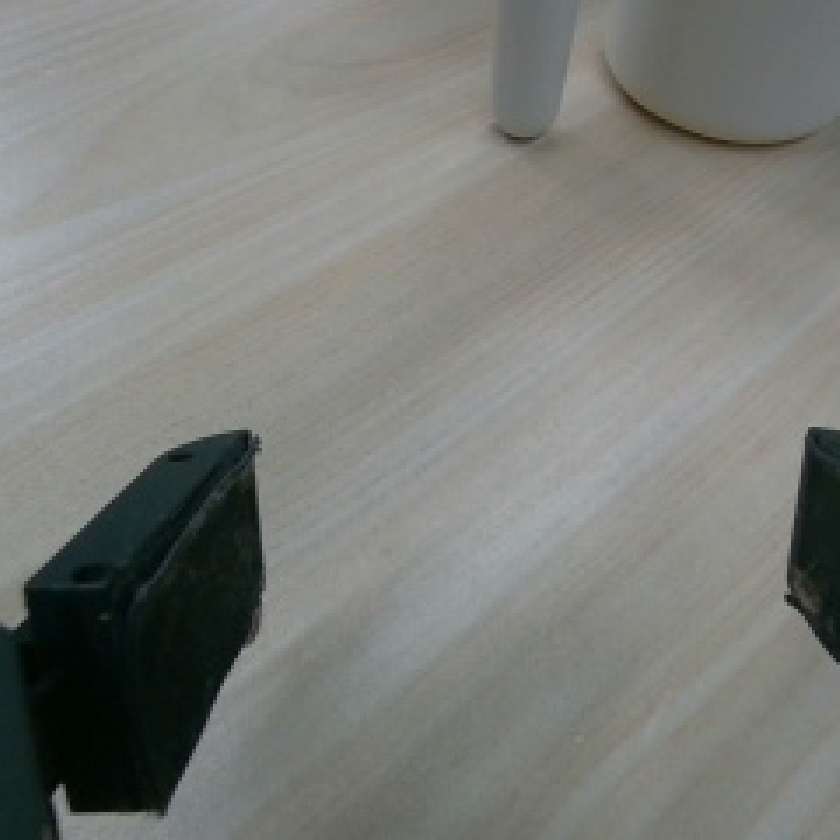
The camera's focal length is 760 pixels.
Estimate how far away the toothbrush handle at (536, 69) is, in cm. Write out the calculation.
True span ≈ 1.7 cm
Edges: (495, 66), (564, 71)
Span in the image = √((564 - 495)² + (71 - 66)²) = 69 px
Depth = focal length · true span / span in the image = 760 · 1.7 / 69 = 18.7 cm
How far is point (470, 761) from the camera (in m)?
0.12
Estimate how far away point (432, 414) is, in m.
0.15
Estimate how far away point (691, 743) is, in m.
0.12
